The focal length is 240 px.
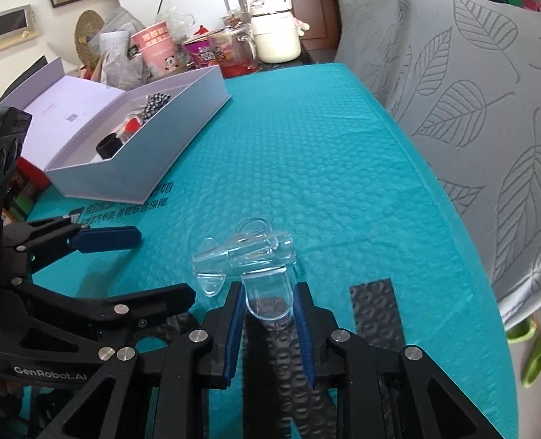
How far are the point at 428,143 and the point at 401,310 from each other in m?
0.28

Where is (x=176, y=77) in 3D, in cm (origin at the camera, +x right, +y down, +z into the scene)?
(-15.0, -22.8, 32.2)

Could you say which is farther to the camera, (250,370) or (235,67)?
(235,67)

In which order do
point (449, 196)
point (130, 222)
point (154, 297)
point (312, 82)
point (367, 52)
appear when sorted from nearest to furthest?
point (154, 297) < point (130, 222) < point (449, 196) < point (312, 82) < point (367, 52)

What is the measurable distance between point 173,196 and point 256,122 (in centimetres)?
12.4

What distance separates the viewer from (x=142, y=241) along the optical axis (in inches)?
7.14

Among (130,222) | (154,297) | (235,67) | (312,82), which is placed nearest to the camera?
(154,297)

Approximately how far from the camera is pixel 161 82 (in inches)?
13.14

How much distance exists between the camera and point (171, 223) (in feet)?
0.61

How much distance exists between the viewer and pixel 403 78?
12.31 inches

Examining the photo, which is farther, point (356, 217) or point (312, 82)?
point (312, 82)

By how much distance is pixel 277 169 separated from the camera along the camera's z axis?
0.655 feet

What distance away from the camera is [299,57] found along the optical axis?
1.472 ft

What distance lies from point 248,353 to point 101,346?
7.5cm

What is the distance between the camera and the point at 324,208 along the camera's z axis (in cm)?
16.4

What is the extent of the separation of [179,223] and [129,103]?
359 millimetres

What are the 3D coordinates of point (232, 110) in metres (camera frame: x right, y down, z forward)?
(-0.050, -0.144, 0.297)

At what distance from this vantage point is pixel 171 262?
0.533 feet

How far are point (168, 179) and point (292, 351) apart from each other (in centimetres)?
19.7

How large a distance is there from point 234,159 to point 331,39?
3.93 m

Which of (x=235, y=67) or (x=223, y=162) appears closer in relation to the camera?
(x=223, y=162)

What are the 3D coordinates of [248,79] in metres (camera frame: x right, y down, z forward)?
(-0.035, -0.233, 0.356)

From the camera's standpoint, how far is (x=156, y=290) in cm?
11.0
